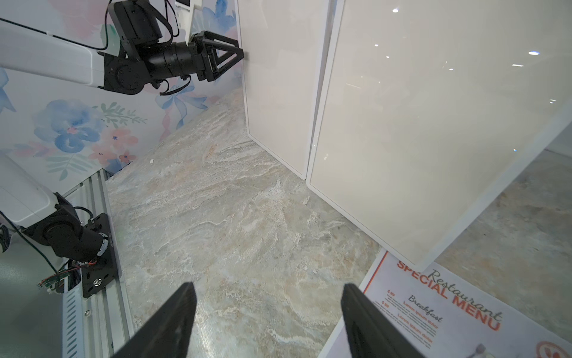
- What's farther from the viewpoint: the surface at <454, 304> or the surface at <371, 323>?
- Between the surface at <454, 304> and the surface at <371, 323>, the greater distance from the camera belongs to the surface at <454, 304>.
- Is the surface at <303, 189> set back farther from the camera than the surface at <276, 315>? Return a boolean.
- true
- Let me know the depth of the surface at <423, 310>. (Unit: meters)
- From where the picture was taken, the surface at <423, 310> is about 0.274 meters away.
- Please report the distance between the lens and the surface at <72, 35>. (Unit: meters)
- From the viewpoint of this photo, the surface at <72, 35> is 0.490 meters away.
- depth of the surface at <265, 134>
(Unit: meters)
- In this image, the depth of the surface at <265, 134> is roughly 0.502 meters.
